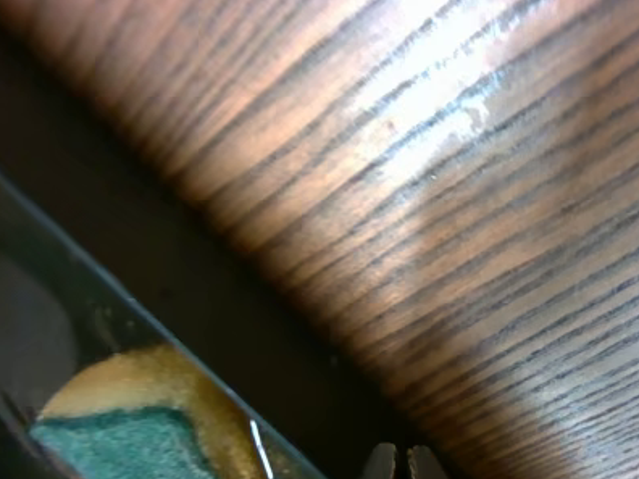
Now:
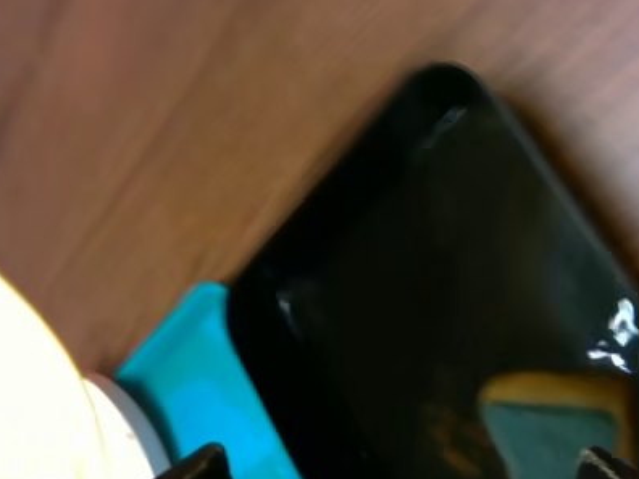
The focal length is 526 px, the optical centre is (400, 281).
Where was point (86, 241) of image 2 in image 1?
out of view
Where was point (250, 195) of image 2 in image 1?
out of view
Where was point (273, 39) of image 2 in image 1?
out of view
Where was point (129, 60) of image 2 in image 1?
out of view
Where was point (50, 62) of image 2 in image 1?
out of view
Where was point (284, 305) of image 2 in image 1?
out of view
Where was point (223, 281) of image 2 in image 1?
out of view
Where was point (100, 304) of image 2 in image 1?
out of view
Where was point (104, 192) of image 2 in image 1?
out of view
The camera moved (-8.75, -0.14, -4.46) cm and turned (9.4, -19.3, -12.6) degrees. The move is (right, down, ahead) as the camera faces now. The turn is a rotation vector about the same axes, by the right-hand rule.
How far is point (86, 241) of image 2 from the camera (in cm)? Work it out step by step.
Same point in image 1: out of view, so can't triangulate
Depth by eye: about 43.6 cm
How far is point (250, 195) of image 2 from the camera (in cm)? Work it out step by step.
Same point in image 1: out of view, so can't triangulate
Depth by eye: about 30.7 cm
